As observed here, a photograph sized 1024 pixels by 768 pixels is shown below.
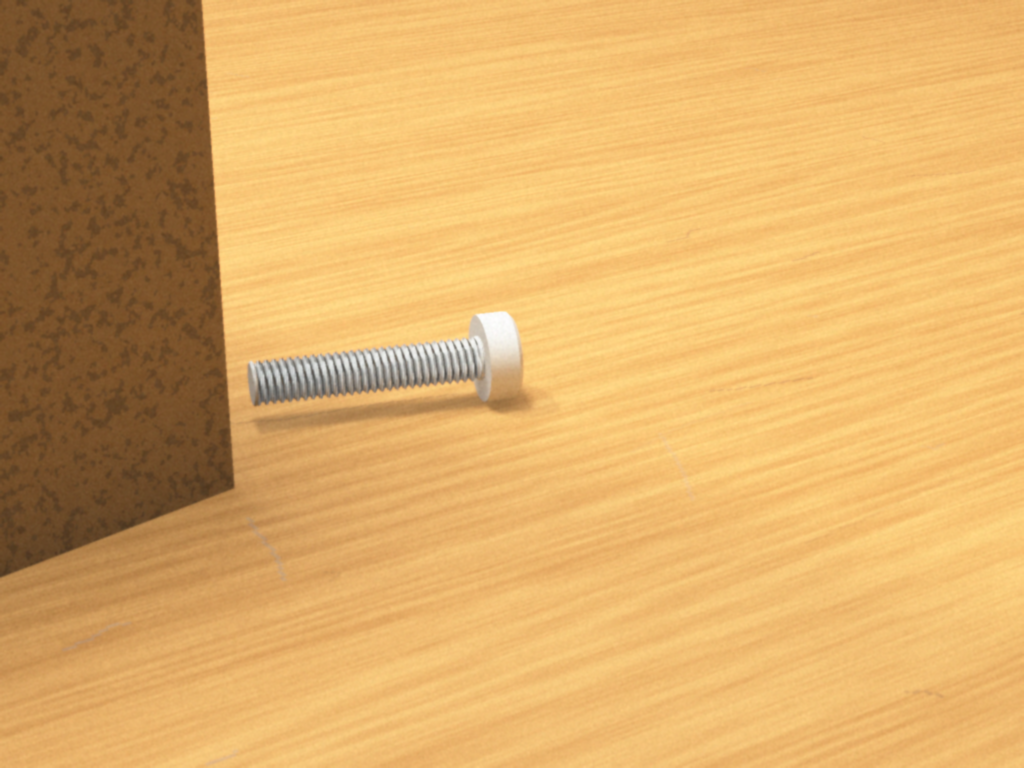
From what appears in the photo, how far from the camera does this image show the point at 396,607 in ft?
0.97

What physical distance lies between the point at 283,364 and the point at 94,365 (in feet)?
0.17

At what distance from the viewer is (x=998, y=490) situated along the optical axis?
1.080 feet

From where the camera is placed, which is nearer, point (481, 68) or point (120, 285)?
point (120, 285)

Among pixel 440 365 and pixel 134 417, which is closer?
pixel 134 417

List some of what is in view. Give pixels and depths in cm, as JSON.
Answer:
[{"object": "bolt", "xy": [401, 366], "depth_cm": 35.9}]

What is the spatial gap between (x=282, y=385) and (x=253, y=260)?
0.316ft

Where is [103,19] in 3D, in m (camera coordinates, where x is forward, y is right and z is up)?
(0.294, -0.057, 0.051)

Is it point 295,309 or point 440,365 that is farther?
point 295,309

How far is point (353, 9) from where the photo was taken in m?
0.70

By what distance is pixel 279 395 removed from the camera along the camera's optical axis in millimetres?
355

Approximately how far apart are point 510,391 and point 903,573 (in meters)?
0.09

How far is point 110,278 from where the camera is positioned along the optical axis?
1.005 feet

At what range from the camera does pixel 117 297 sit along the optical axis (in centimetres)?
30.8

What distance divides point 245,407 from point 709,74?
27.3 cm

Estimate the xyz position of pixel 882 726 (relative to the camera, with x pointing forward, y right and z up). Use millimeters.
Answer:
(263, 46, -43)

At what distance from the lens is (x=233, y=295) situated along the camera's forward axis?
0.42m

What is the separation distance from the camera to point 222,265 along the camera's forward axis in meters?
0.44
